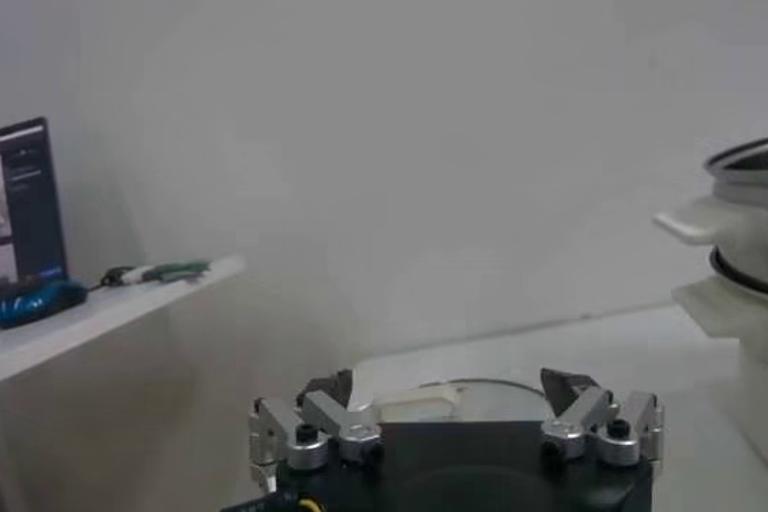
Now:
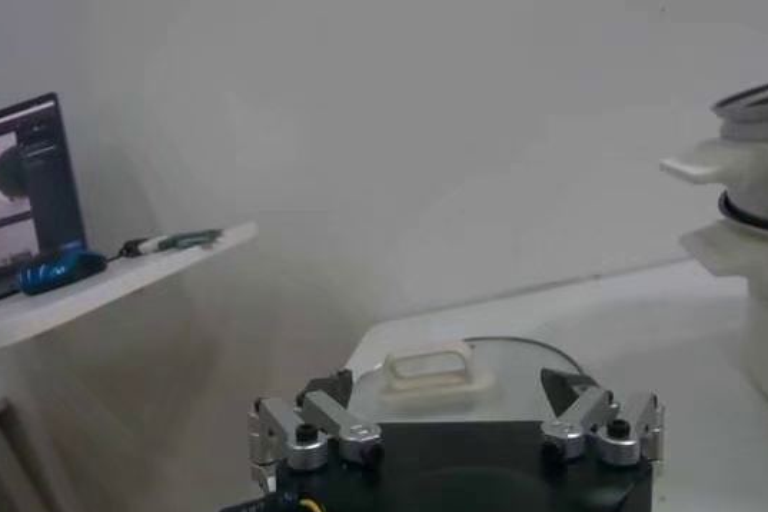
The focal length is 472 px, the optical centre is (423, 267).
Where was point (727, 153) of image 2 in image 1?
[722, 215]
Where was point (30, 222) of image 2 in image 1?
[10, 247]
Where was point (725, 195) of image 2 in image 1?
[717, 250]
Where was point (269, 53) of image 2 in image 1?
[265, 86]
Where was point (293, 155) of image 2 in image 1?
[285, 186]
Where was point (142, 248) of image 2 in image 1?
[125, 278]
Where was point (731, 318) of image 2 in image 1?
[721, 367]
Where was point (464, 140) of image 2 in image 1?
[456, 178]
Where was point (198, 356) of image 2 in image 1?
[177, 387]
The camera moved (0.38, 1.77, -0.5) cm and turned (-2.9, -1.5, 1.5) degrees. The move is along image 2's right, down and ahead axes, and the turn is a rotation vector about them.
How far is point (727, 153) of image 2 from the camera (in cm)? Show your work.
Same point in image 1: (722, 215)
Lens distortion: small
With the camera's turn undone = (722, 215) rotated by (2.9, 1.5, -1.5) degrees = (740, 181)
Shift in y = 181 − 153 = 28 px
Pixels from centre = 181 − 267 = -86 px
Depth = (focal length × move down − pixels from centre × move ahead) / shift = (472 × 1.77 − (-86) × (-0.5)) / 28 = (835.44 − 43) / 28 = 792.44 / 28 = 28.3 cm
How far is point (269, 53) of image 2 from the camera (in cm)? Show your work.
Same point in image 1: (265, 86)
Lens distortion: small
With the camera's turn undone = (265, 86) rotated by (2.9, 1.5, -1.5) degrees = (270, 64)
Shift in y = 64 − 53 = 11 px
Pixels from centre = 64 − 267 = -203 px
Depth = (focal length × move down − pixels from centre × move ahead) / shift = (472 × 1.77 − (-203) × (-0.5)) / 11 = (835.44 − 101.5) / 11 = 733.94 / 11 = 66.7 cm
